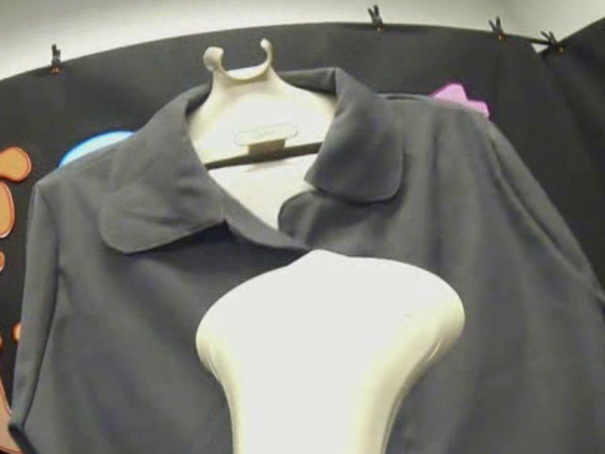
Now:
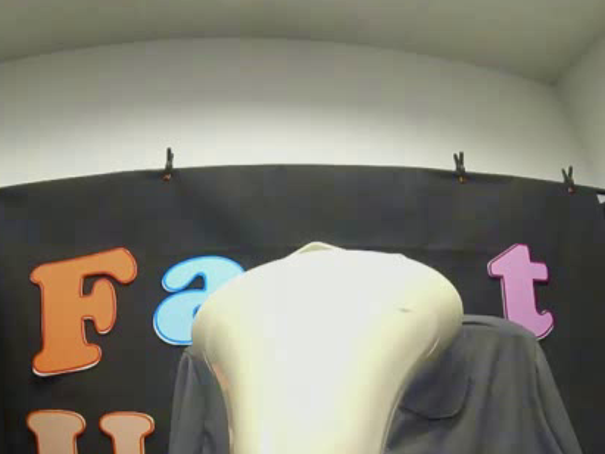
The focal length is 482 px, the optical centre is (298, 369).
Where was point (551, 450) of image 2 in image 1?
[537, 239]
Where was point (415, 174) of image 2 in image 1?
[326, 29]
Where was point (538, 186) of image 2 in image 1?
[464, 34]
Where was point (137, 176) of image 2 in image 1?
[23, 77]
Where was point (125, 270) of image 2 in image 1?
[19, 167]
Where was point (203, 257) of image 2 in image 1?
[101, 135]
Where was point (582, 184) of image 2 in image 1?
[513, 34]
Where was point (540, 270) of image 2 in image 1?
[479, 108]
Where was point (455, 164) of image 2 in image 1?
[370, 16]
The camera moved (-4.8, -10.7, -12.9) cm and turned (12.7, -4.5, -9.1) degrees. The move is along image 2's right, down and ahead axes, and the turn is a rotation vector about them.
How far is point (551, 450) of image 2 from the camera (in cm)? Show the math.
Match in image 1: (537, 239)
Lens distortion: too large to triangulate
Depth by eye ≈ 45.4 cm
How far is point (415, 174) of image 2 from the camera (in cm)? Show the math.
Match in image 1: (326, 29)
Lens distortion: too large to triangulate
Depth by eye ≈ 122.9 cm
